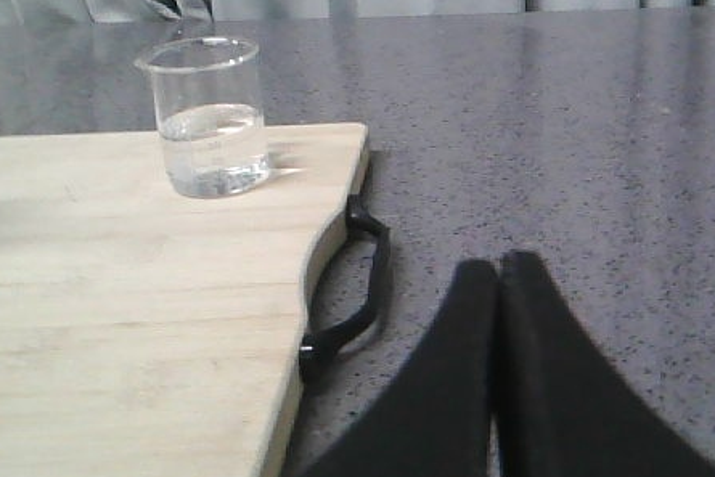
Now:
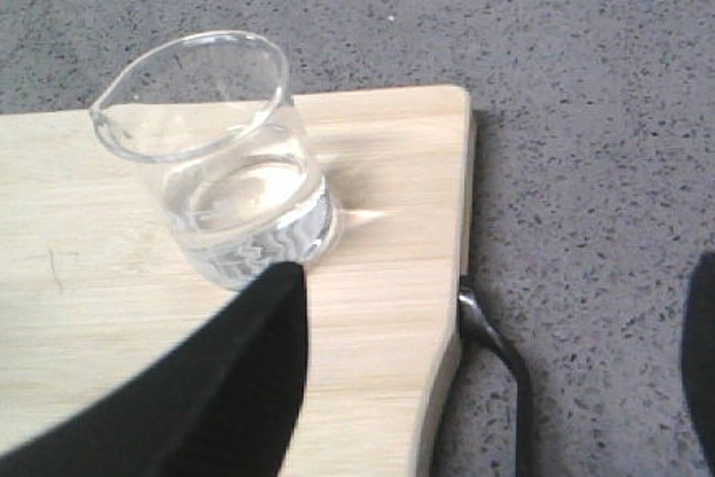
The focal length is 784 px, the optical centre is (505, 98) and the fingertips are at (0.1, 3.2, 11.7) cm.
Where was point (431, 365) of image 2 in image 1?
[325, 221]
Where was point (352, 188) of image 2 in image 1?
[282, 161]
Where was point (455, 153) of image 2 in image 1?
[353, 147]
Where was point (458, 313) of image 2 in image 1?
[346, 209]
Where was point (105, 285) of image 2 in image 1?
[105, 198]
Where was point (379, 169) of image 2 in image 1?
[302, 153]
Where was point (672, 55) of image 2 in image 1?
[508, 128]
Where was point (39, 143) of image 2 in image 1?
[60, 146]
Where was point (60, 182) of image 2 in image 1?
[74, 161]
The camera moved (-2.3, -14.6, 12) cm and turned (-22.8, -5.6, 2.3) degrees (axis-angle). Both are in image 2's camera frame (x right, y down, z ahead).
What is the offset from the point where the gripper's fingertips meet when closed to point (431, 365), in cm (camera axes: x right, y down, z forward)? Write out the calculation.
Same point in image 1: (325, 221)
Lens distortion: small
Corrected for the turn = (325, 221) rotated by (22.8, 5.6, -2.3) degrees = (402, -90)
Disparity in y = -90 - 365 = -455 px
Pixels from centre = -90 - 98 = -188 px
Depth = (focal length · move down - pixels from centre · move ahead) / disparity = (784 · (-14.6) - (-188) · 12) / (-455) = (-11446.4 - (-2256)) / (-455) = -9190.4 / (-455) = 20.2 cm
Right of the camera = (x - centre x) · depth / focal length = (431 - 505) · 20.2 / 784 = -1.9 cm
Down from the camera = (y - centre y) · depth / focal length = (365 - 98) · 20.2 / 784 = 6.9 cm
From the fingertips = (right, down, depth) - fingertips = (-1.9, 6.9, 20.2) - (0.1, 3.2, 11.7) = (-2.0, 3.7, 8.5) cm
Between the fingers? no
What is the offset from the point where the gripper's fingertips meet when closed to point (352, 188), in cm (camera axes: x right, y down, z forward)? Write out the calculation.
Same point in image 1: (282, 161)
Lens distortion: small
Corrected for the turn = (282, 161) rotated by (22.8, 5.6, -2.3) degrees = (352, -150)
Disparity in y = -150 - 188 = -338 px
Pixels from centre = -150 - 98 = -248 px
Depth = (focal length · move down - pixels from centre · move ahead) / disparity = (784 · (-14.6) - (-248) · 12) / (-338) = (-11446.4 - (-2976)) / (-338) = -8470.4 / (-338) = 25.1 cm
Right of the camera = (x - centre x) · depth / focal length = (352 - 505) · 25.1 / 784 = -4.9 cm
Down from the camera = (y - centre y) · depth / focal length = (188 - 98) · 25.1 / 784 = 2.9 cm
From the fingertips = (right, down, depth) - fingertips = (-4.9, 2.9, 25.1) - (0.1, 3.2, 11.7) = (-5.0, -0.3, 13.4) cm
Between the fingers? no
